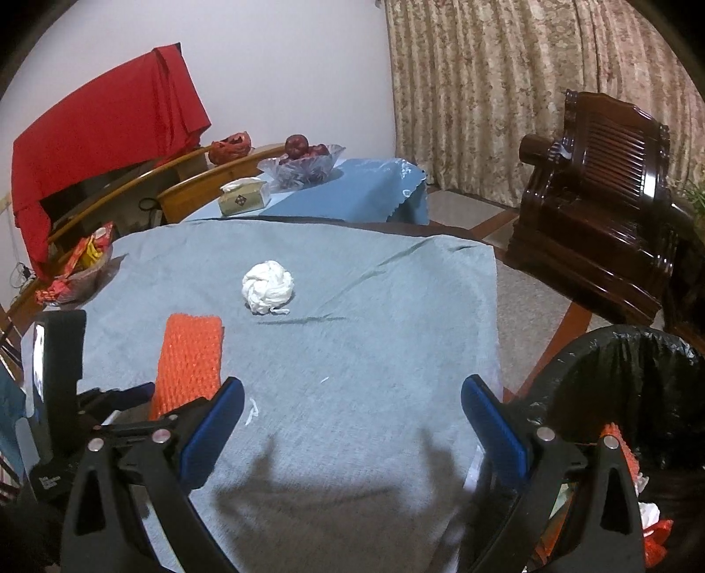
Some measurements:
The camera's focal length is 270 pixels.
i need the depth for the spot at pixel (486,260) approximately 304 mm
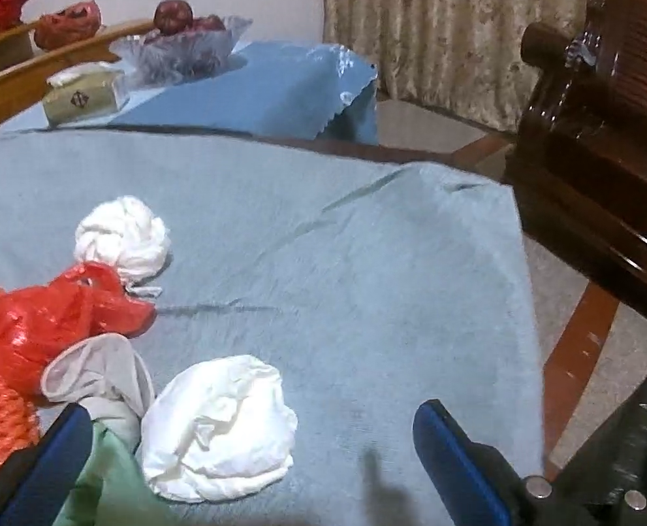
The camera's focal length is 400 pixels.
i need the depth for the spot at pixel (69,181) approximately 327 mm
